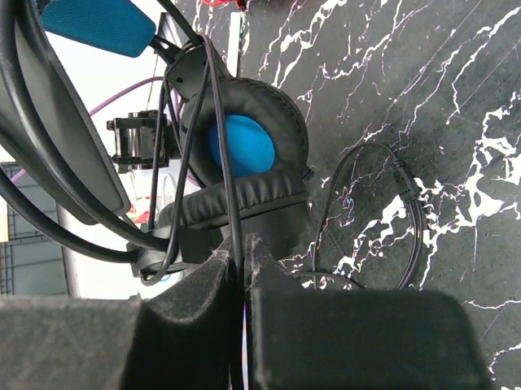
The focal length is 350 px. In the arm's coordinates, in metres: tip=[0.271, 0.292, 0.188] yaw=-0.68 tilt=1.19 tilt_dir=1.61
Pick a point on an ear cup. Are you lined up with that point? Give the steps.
Ear cup: pixel (256, 101)
Where the gripper would land if lowered straight down: (463, 210)
Gap right in the image ≈ -0.087 m
Gap up in the image ≈ 0.075 m
Image right, in the arm's axes = (cos(yaw), sin(yaw)) = (cos(-0.68), sin(-0.68)) = (0.778, -0.629)
Image up, in the arm's axes = (-sin(yaw), cos(yaw)) = (0.629, 0.778)
Move = gap right × image right + gap up × image up = -0.087 × (0.778, -0.629) + 0.075 × (0.629, 0.778) = (-0.021, 0.113) m
New position = tip + move = (0.271, 0.292) + (-0.021, 0.113) = (0.250, 0.405) m
Length of the move = √((-0.021)² + 0.113²) = 0.115 m
Lined up (within 0.02 m)? 0.115 ≥ 0.02, so no
